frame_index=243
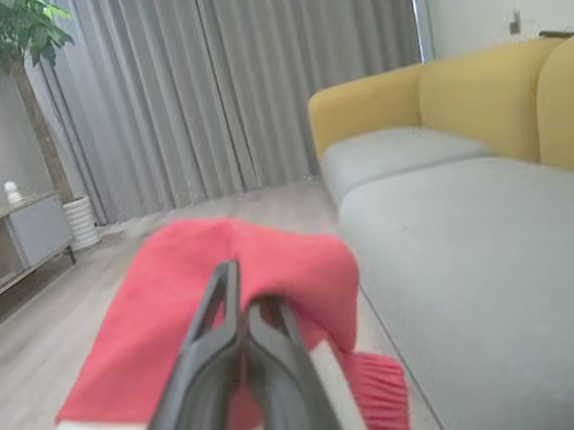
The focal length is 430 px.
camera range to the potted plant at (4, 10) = 8ft
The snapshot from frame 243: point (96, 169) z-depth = 12ft
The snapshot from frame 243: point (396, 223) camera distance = 4ft
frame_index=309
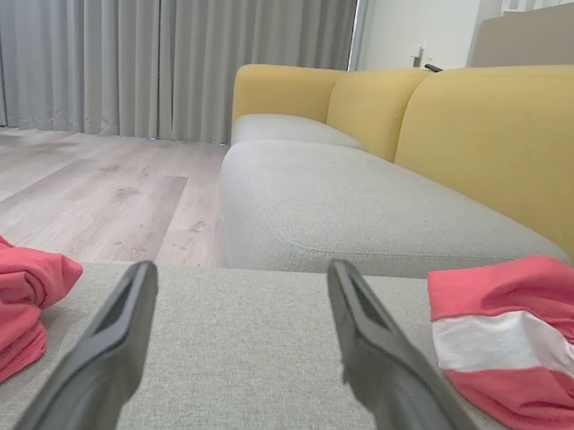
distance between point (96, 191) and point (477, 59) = 6ft
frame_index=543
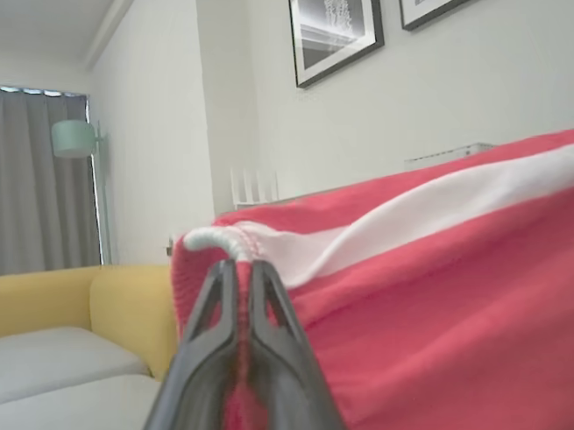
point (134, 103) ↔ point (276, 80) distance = 4ft
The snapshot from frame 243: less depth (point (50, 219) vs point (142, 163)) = point (50, 219)
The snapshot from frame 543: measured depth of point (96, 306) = 7ft
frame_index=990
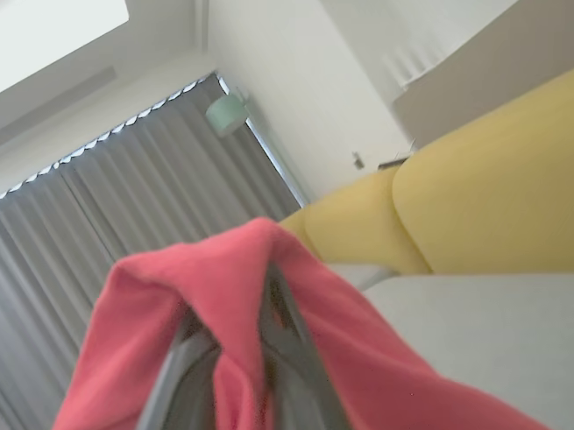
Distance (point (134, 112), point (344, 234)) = 7ft
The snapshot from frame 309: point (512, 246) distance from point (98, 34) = 12ft
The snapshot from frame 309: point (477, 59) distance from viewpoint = 6ft
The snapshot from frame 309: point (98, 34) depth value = 11ft
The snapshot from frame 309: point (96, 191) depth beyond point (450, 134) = 2ft
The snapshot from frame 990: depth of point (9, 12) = 7ft
